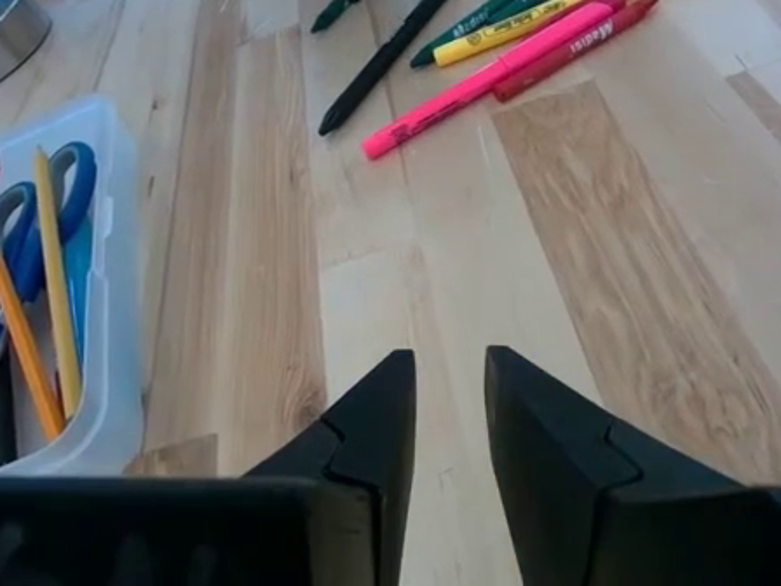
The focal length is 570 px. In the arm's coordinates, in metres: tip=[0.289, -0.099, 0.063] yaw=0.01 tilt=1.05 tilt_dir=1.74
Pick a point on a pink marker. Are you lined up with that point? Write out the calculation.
Pink marker: pixel (604, 4)
Going straight down, the gripper lands at: (506, 493)
Gap right in the picture ≈ 0.072 m
Gap up in the picture ≈ 0.202 m
Picture right, in the arm's axes = (cos(yaw), sin(yaw)) = (cos(0.01), sin(0.01)) = (1.000, 0.010)
Picture up, in the arm's axes = (-sin(yaw), cos(yaw)) = (-0.010, 1.000)
Move = gap right × picture right + gap up × picture up = 0.072 × (1.000, 0.010) + 0.202 × (-0.010, 1.000) = (0.070, 0.203) m
Target = tip + move = (0.289, -0.099) + (0.070, 0.203) = (0.359, 0.104) m
Distance to move = √(0.070² + 0.203²) = 0.215 m
Lined up (within 0.02 m)? 0.215 ≥ 0.02, so no
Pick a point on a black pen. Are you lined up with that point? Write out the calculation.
Black pen: pixel (380, 63)
Going straight down, the gripper lands at: (506, 493)
Gap right in the picture ≈ -0.037 m
Gap up in the picture ≈ 0.214 m
Picture right, in the arm's axes = (cos(yaw), sin(yaw)) = (cos(0.01), sin(0.01)) = (1.000, 0.010)
Picture up, in the arm's axes = (-sin(yaw), cos(yaw)) = (-0.010, 1.000)
Move = gap right × picture right + gap up × picture up = -0.037 × (1.000, 0.010) + 0.214 × (-0.010, 1.000) = (-0.039, 0.214) m
Target = tip + move = (0.289, -0.099) + (-0.039, 0.214) = (0.250, 0.115) m
Distance to move = √((-0.039)² + 0.214²) = 0.218 m
Lined up (within 0.02 m)? 0.218 ≥ 0.02, so no
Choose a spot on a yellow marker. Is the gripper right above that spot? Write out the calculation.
Yellow marker: pixel (523, 21)
Going straight down, the gripper lands at: (506, 493)
Gap right in the picture ≈ 0.037 m
Gap up in the picture ≈ 0.212 m
Picture right, in the arm's axes = (cos(yaw), sin(yaw)) = (cos(0.01), sin(0.01)) = (1.000, 0.010)
Picture up, in the arm's axes = (-sin(yaw), cos(yaw)) = (-0.010, 1.000)
Move = gap right × picture right + gap up × picture up = 0.037 × (1.000, 0.010) + 0.212 × (-0.010, 1.000) = (0.035, 0.212) m
Target = tip + move = (0.289, -0.099) + (0.035, 0.212) = (0.324, 0.113) m
Distance to move = √(0.035² + 0.212²) = 0.215 m
Lined up (within 0.02 m)? 0.215 ≥ 0.02, so no
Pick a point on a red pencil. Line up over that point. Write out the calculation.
Red pencil: pixel (543, 68)
Going straight down, the gripper lands at: (506, 493)
Gap right in the picture ≈ 0.040 m
Gap up in the picture ≈ 0.178 m
Picture right, in the arm's axes = (cos(yaw), sin(yaw)) = (cos(0.01), sin(0.01)) = (1.000, 0.010)
Picture up, in the arm's axes = (-sin(yaw), cos(yaw)) = (-0.010, 1.000)
Move = gap right × picture right + gap up × picture up = 0.040 × (1.000, 0.010) + 0.178 × (-0.010, 1.000) = (0.038, 0.178) m
Target = tip + move = (0.289, -0.099) + (0.038, 0.178) = (0.327, 0.079) m
Distance to move = √(0.038² + 0.178²) = 0.182 m
Lined up before moving (within 0.02 m)? 0.182 ≥ 0.02, so no
